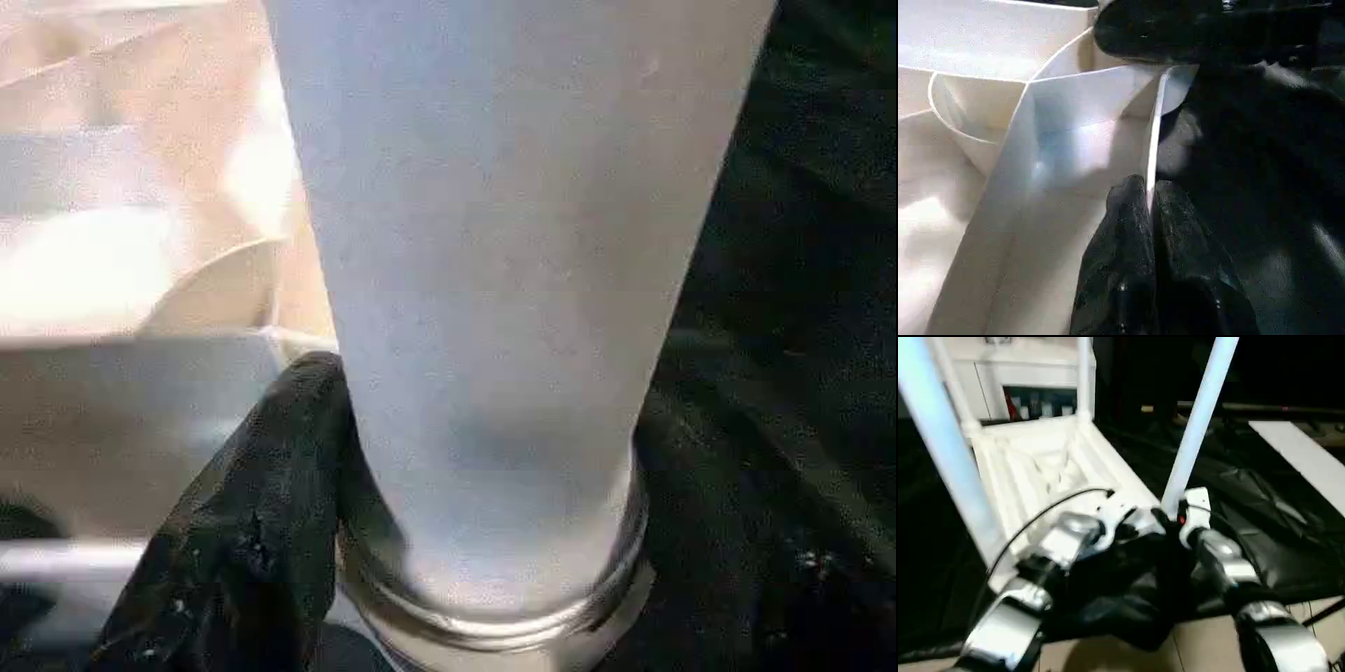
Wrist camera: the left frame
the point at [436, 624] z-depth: 84 millimetres
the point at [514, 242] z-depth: 48 millimetres
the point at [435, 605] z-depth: 84 millimetres
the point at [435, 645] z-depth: 84 millimetres
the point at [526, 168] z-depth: 44 millimetres
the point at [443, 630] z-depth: 84 millimetres
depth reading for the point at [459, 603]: 83 millimetres
